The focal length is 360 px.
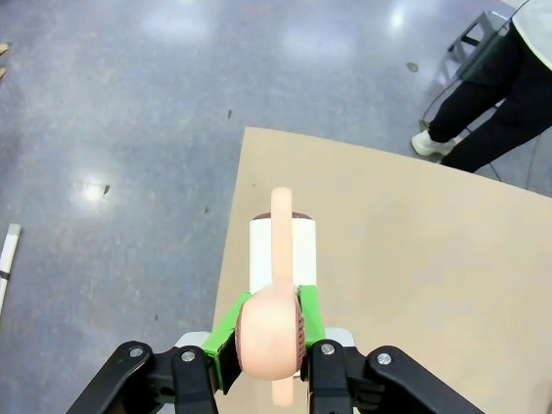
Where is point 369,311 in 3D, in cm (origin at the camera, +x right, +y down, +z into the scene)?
(11.0, 12.3, 39.8)

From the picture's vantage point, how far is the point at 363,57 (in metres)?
1.767

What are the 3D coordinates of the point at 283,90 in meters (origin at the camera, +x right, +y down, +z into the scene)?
(0.035, -0.538, 1.588)

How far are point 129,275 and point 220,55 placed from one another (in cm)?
110.6

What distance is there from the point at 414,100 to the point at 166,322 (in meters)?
1.563

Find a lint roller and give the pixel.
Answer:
[282,252]

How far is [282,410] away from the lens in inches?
13.42

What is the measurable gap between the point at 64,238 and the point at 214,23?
129.6 cm

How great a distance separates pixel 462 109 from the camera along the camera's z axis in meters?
1.252

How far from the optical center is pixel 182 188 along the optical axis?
1343mm

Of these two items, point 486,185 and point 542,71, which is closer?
point 486,185

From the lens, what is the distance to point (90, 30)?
5.192 ft

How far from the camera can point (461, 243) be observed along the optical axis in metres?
0.453

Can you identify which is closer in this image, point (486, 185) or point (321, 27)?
point (486, 185)

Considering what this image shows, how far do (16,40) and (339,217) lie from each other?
7.021 ft

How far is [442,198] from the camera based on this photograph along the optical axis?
0.475 meters

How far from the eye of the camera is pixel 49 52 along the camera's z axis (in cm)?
150.1

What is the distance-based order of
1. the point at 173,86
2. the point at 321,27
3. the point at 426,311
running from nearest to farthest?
the point at 426,311 < the point at 173,86 < the point at 321,27
